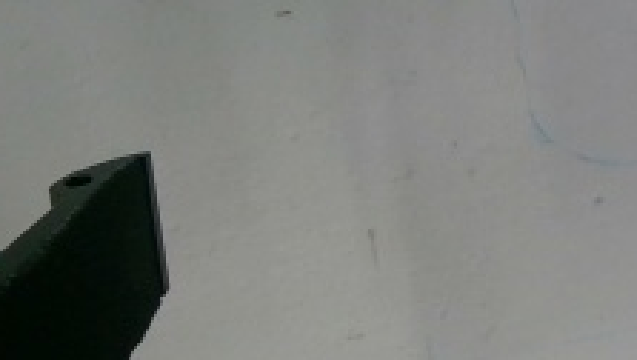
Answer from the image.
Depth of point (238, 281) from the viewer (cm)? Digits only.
24.1
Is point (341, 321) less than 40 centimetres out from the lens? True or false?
True
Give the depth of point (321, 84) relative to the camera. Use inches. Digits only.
8.4
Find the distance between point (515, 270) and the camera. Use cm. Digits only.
23.4
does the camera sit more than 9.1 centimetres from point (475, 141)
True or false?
True
